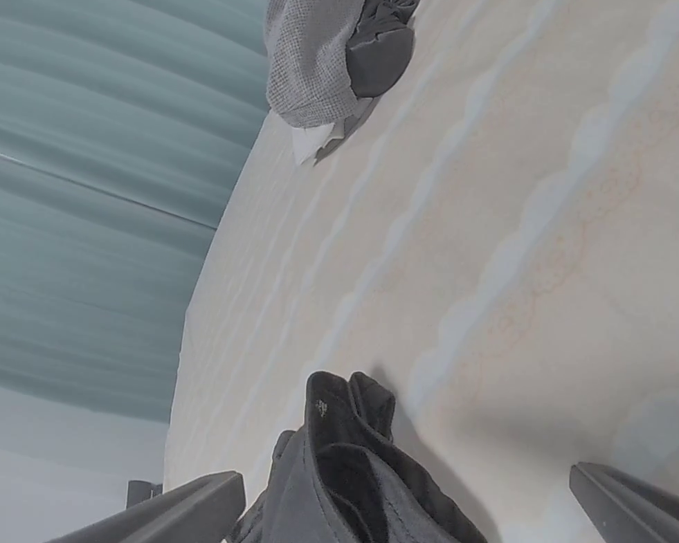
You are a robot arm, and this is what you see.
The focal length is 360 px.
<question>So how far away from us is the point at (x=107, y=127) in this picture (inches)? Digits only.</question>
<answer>52.3</answer>
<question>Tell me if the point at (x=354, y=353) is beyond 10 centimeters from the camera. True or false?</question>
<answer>True.</answer>
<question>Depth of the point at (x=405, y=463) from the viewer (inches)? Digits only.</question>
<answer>4.8</answer>
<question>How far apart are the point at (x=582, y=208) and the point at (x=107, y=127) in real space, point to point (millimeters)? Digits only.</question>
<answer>1711</answer>
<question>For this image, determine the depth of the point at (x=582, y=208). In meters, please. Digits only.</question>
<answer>0.098</answer>
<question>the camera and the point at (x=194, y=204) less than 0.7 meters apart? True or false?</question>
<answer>False.</answer>
